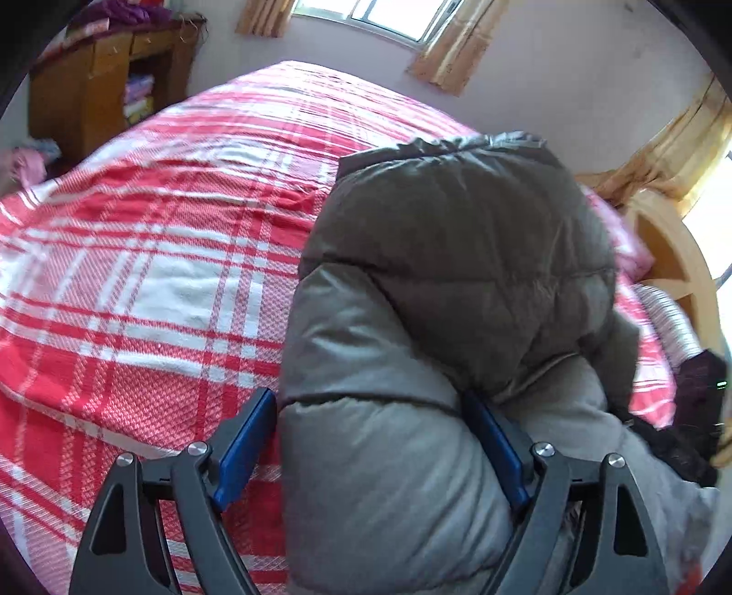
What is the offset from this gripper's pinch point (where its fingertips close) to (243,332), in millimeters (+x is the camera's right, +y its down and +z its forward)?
(-66, -25, 5)

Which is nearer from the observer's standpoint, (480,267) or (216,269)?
(480,267)

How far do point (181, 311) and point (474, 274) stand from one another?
0.14 meters

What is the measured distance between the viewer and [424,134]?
0.54m

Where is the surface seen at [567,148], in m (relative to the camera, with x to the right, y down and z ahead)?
(1.592, -1.327, 1.533)

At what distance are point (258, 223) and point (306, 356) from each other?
13.2cm

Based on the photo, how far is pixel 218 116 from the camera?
266 millimetres

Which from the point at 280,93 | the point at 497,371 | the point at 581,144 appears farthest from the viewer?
the point at 581,144

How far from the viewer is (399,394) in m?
0.09

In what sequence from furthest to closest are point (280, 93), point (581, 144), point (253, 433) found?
point (581, 144), point (280, 93), point (253, 433)

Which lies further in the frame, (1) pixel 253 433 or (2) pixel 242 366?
(2) pixel 242 366

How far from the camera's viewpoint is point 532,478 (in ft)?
0.20

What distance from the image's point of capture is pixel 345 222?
0.11 m

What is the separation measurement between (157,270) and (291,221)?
0.10 meters

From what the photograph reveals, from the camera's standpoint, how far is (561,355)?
112 mm

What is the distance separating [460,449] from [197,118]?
426mm

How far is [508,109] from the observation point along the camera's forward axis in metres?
1.50

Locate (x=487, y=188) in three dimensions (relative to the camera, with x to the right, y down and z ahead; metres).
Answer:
(0.046, -0.049, 0.095)

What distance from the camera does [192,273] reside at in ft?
0.46

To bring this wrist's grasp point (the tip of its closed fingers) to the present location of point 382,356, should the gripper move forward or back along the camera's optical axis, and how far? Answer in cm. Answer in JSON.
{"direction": "back", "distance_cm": 3.8}

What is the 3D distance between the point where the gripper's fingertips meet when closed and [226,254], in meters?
0.12

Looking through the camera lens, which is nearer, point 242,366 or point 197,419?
point 197,419

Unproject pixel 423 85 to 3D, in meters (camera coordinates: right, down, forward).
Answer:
(0.371, -1.576, 1.439)

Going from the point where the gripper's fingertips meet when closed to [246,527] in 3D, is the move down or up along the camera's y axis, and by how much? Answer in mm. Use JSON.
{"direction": "down", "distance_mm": 51}

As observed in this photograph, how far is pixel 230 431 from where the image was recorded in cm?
7.9

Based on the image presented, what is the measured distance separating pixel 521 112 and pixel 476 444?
2.40 metres

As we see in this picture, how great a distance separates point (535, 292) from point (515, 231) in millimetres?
26
